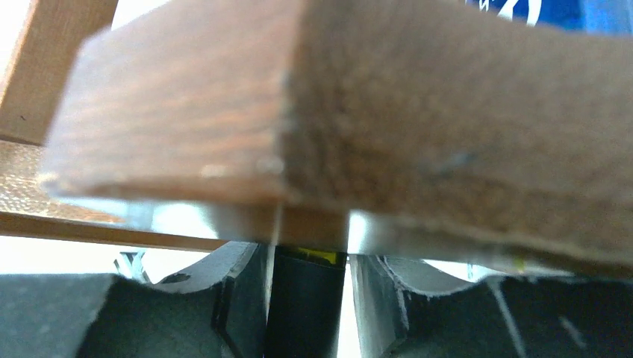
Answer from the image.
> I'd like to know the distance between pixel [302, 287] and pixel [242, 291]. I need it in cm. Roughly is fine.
4 cm.
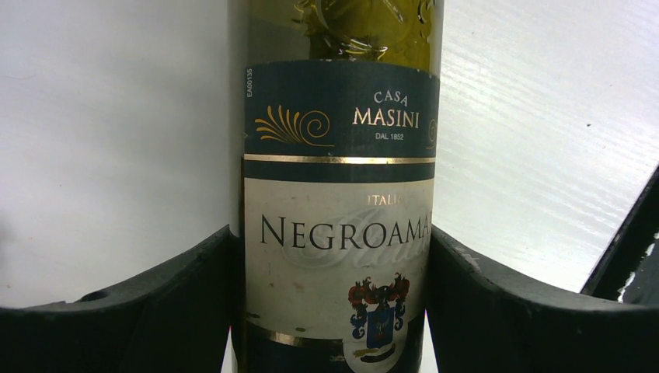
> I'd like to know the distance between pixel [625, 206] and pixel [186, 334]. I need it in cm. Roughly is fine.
23 cm.
